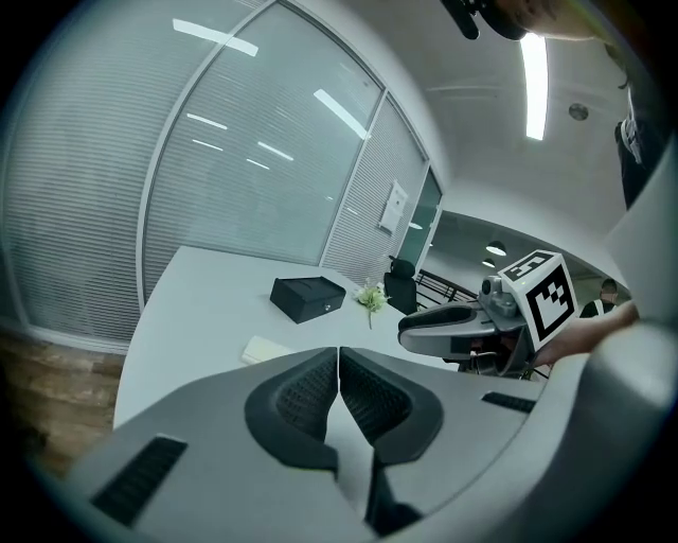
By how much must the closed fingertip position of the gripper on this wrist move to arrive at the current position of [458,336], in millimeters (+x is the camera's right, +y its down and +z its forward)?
(109, 11, 20)

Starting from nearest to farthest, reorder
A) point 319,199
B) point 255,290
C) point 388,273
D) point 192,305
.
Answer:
1. point 192,305
2. point 255,290
3. point 319,199
4. point 388,273

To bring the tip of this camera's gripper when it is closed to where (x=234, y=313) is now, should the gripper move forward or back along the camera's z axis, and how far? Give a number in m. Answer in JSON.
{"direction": "forward", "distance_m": 0.262}

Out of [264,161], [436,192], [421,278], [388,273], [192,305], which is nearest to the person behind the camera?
[192,305]

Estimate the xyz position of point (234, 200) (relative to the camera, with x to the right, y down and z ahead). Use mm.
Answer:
(-546, -367, 710)

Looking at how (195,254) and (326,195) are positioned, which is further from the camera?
(326,195)

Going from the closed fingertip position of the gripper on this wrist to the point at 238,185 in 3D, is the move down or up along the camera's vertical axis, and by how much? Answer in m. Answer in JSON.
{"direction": "up", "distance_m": 0.500}

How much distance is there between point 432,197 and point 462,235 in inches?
39.76

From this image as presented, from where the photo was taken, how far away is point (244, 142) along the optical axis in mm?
614

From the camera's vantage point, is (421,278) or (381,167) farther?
(421,278)

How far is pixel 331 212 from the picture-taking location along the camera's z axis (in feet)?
3.725

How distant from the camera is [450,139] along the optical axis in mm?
1966

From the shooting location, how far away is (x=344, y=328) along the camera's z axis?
515 millimetres

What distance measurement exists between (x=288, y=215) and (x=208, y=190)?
1.547 feet

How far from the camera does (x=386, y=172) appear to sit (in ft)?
4.396

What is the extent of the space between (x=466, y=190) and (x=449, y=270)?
153.7 cm

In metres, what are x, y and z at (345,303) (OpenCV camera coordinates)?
(0.029, 0.148, 0.716)

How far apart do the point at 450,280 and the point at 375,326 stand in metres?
2.844

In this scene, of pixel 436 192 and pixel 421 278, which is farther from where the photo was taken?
pixel 421 278

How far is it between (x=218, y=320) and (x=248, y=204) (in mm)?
684

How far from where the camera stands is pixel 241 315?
378 millimetres

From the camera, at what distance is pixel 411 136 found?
1388 mm

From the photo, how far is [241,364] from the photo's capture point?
248mm

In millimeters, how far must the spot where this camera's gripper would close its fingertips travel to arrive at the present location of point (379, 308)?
711

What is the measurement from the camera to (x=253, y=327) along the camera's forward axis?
0.360 m

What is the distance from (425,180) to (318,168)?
5.907 ft

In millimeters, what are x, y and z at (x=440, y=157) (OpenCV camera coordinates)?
(1536, -1741, 1909)
